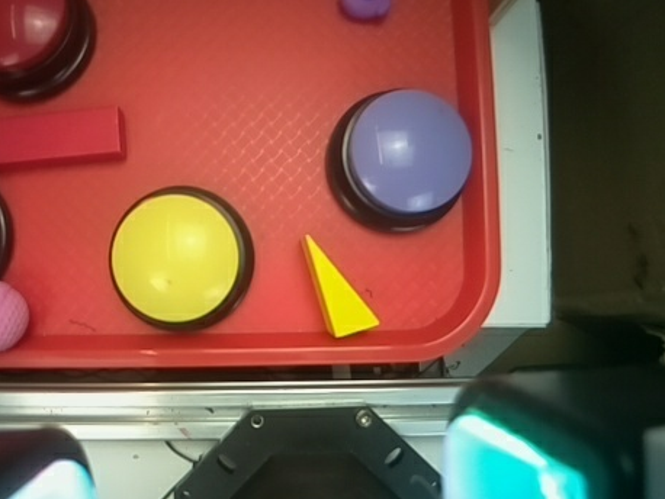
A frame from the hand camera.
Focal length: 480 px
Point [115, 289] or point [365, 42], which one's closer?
point [115, 289]
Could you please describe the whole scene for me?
The photo looks down on a red tray holding several round, dome-topped buttons with dark bases, along with some colourful blocks and a pink ball. The tray sits on a white surface beside a metal rail, with a dark area to the right. Black gripper parts, with glowing bluish-green areas at either side, show along the bottom edge.
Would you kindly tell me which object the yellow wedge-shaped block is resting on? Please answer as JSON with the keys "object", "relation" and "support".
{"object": "yellow wedge-shaped block", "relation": "on", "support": "red tray"}
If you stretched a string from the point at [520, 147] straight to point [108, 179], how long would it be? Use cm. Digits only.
27.4
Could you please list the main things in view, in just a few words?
Tray, dome-topped buttons, blocks, pink ball, gripper parts
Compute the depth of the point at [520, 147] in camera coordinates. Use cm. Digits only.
34.4
